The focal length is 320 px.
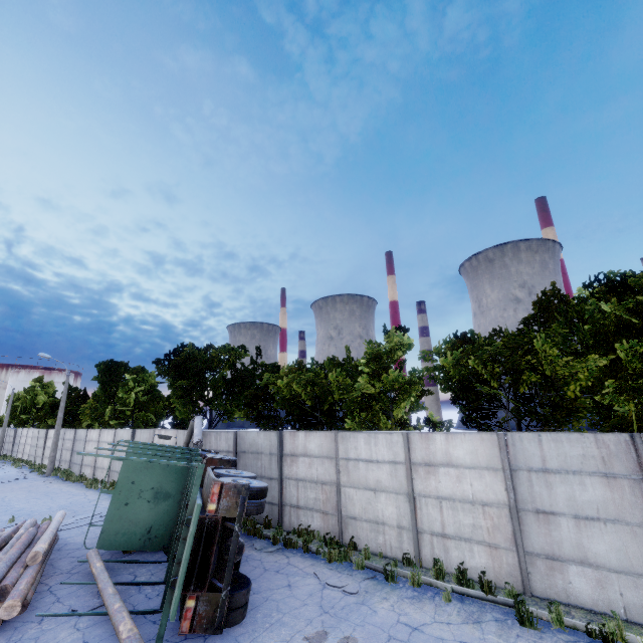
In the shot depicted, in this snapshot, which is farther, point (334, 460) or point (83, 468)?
point (83, 468)

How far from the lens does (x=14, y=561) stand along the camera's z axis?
8.58m

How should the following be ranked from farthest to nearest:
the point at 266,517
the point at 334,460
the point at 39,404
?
the point at 39,404 > the point at 266,517 > the point at 334,460

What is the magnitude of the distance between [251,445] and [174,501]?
3848 millimetres

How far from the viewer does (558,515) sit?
309 inches

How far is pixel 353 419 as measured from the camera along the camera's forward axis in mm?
12117

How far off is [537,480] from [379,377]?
6.51m

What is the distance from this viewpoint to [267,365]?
23953mm

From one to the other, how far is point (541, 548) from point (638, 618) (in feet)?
5.92

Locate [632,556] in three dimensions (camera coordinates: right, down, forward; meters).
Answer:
(6.71, 5.06, 6.94)

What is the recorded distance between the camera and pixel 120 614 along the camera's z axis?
22.4ft

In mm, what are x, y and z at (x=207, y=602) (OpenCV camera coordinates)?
(-2375, 5848, 6695)

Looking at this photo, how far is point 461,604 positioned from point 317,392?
882 cm

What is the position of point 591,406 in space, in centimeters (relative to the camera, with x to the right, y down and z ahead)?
(1102, 347, 1313)

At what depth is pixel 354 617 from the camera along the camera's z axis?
7.16 m

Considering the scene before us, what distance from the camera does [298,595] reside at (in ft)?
26.6

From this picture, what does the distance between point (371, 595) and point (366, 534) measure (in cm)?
256

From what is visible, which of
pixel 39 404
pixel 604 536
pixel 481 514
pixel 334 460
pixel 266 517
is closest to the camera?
pixel 604 536

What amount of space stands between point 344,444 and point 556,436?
6415 mm

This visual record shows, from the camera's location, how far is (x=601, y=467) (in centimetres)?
760

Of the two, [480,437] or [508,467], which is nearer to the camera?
[508,467]

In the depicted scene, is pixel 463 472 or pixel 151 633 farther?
pixel 463 472

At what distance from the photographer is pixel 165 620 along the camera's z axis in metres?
6.44
